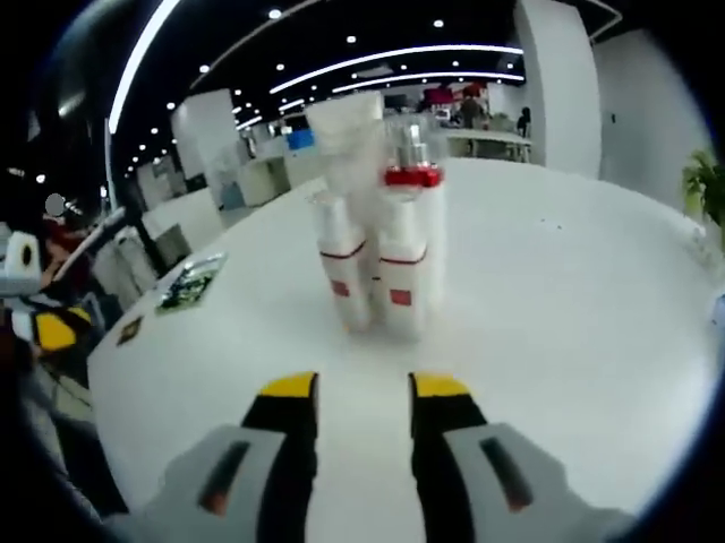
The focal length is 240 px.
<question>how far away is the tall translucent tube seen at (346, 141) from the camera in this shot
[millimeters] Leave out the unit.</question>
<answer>151</answer>
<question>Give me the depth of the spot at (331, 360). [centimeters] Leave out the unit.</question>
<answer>18.5</answer>
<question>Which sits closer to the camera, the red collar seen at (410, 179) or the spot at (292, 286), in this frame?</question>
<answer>red collar seen at (410, 179)</answer>
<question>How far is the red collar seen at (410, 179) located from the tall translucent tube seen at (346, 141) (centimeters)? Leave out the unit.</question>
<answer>5.4</answer>
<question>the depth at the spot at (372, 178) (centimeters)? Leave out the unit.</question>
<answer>16.1</answer>
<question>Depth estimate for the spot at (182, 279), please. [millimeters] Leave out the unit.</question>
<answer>348</answer>
